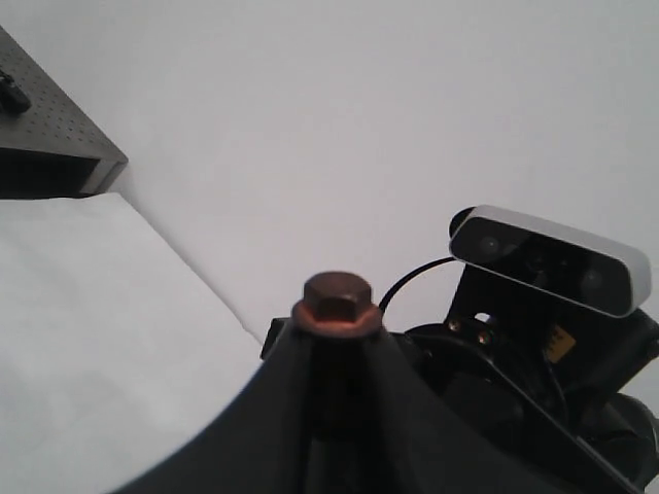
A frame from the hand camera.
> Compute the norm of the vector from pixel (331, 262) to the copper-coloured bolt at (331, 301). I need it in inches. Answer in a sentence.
Pixel (331, 262) and the copper-coloured bolt at (331, 301) sit about 25.1 inches from each other.
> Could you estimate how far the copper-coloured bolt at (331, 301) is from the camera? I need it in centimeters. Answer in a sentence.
The range from the camera to the copper-coloured bolt at (331, 301) is 10.8 centimeters.
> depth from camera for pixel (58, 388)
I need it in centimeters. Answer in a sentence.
In this image, the depth of pixel (58, 388) is roughly 48.4 centimeters.
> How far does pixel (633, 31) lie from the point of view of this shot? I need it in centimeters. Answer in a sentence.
Pixel (633, 31) sits 61.3 centimeters from the camera.
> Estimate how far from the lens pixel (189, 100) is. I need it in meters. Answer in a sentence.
From where the picture was taken, pixel (189, 100) is about 0.799 meters away.
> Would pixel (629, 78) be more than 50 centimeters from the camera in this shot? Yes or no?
yes
